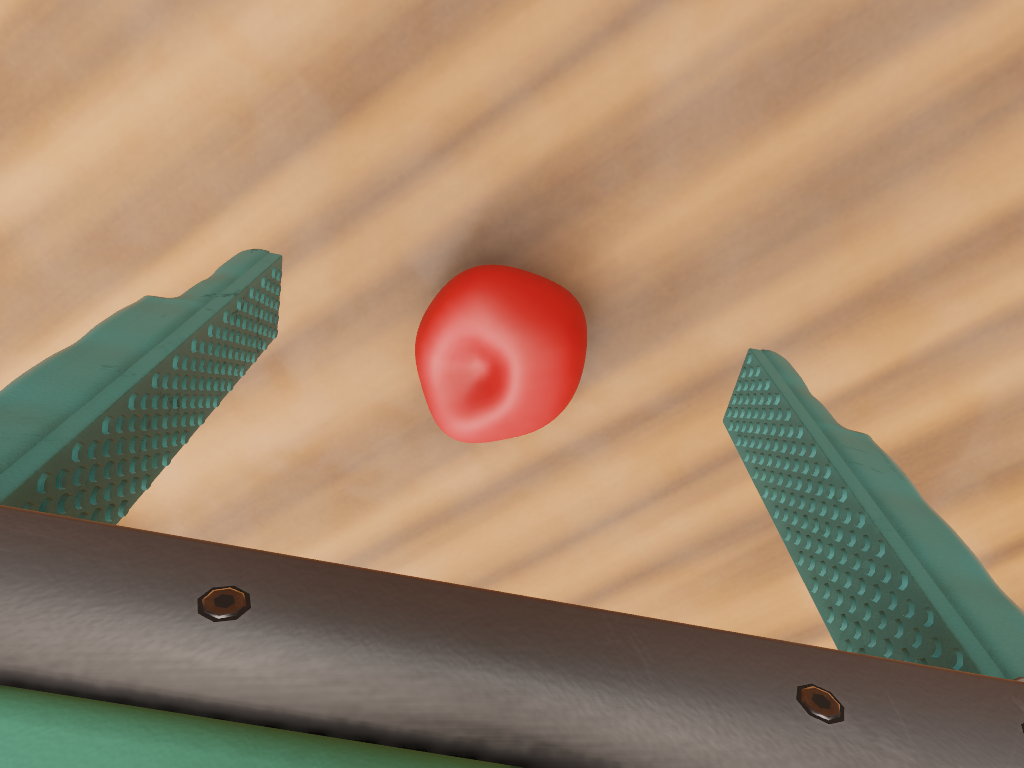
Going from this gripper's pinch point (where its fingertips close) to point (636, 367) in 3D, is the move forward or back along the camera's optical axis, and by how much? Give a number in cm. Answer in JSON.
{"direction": "forward", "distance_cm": 4.9}

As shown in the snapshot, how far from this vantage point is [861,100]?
21.9 cm

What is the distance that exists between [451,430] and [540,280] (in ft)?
0.170

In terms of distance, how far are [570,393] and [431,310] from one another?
48 mm

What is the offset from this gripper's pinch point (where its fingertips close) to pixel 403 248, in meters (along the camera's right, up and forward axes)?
(-0.035, 0.032, 0.033)

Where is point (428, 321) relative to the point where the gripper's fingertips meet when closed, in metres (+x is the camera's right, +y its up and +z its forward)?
(-0.024, 0.006, 0.009)

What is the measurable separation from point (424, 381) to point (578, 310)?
0.051 meters

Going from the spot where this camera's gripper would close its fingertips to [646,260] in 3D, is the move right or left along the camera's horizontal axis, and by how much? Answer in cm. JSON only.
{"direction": "right", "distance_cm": 4.3}

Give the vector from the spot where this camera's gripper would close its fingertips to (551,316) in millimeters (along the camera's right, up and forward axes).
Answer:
(11, 7, 5)

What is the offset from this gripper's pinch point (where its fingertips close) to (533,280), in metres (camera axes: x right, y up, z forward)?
(0.006, 0.019, 0.011)

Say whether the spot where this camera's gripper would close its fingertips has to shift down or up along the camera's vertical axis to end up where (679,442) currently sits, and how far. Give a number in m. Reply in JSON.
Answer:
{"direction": "down", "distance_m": 0.033}

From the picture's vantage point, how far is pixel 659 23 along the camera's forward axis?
0.696 feet

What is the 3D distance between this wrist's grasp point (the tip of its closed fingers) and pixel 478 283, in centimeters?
1.9

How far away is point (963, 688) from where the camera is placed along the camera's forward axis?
0.080m

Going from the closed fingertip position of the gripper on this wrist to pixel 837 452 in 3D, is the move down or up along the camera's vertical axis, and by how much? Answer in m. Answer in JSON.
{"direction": "down", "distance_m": 0.026}

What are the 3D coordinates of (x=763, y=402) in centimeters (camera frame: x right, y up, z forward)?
(6.4, -0.5, 19.0)

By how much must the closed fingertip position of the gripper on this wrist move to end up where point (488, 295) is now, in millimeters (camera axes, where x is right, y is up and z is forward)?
(-7, 13, 0)

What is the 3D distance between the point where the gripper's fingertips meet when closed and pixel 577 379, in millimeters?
28

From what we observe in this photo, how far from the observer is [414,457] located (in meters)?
0.274

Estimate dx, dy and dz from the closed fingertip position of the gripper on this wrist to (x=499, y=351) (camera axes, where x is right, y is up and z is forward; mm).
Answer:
(-4, -3, 0)
